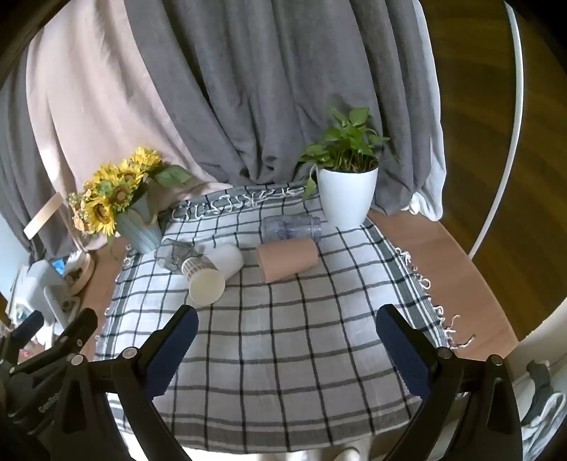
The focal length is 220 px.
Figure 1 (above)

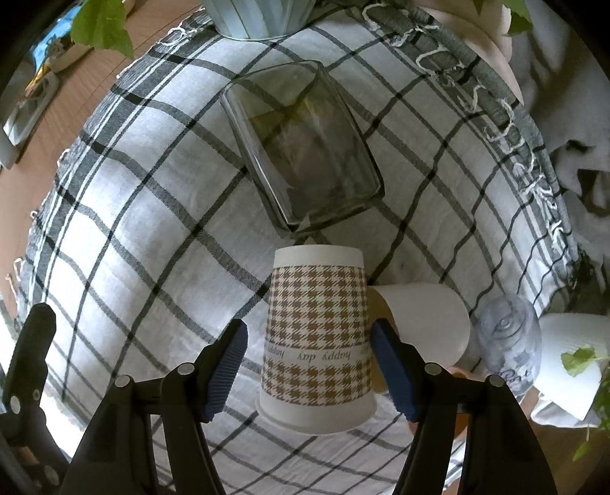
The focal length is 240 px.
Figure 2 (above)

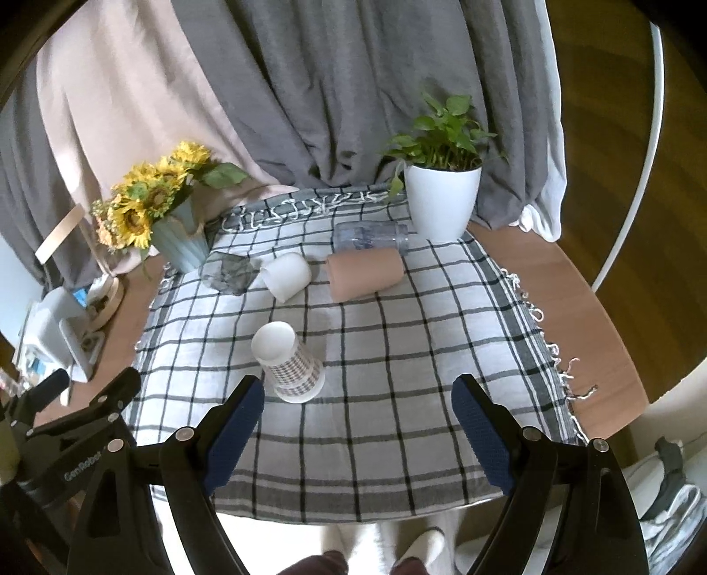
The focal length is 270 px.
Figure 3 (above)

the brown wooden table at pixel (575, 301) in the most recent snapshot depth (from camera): 367 millimeters.
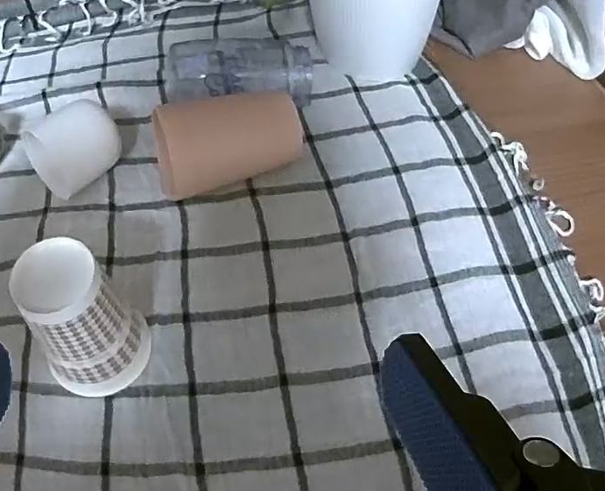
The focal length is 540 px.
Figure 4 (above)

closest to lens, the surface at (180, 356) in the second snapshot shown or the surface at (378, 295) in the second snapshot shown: The surface at (378, 295) in the second snapshot shown.
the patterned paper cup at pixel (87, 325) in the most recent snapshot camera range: 271 millimeters.
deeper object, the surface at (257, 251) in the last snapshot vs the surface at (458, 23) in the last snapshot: The surface at (458, 23) in the last snapshot.
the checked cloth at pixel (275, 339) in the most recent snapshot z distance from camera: 351 millimeters.
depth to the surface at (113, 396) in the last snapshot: 321 millimeters.
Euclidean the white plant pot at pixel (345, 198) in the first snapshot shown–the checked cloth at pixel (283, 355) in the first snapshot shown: 326 millimeters.
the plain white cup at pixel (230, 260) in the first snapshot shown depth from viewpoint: 408 millimeters.
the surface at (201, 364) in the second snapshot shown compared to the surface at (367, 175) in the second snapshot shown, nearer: The surface at (201, 364) in the second snapshot shown.
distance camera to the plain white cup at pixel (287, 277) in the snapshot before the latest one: 402 millimeters.
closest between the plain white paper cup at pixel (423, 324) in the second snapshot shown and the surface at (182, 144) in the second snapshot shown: The plain white paper cup at pixel (423, 324) in the second snapshot shown.
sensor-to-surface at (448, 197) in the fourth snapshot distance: 422 millimeters.
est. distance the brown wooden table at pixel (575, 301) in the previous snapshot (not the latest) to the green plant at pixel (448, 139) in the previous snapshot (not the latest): 353 millimeters.
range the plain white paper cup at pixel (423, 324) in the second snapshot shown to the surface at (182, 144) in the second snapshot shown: 196 millimeters.
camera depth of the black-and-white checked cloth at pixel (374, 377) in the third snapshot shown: 336 millimeters.
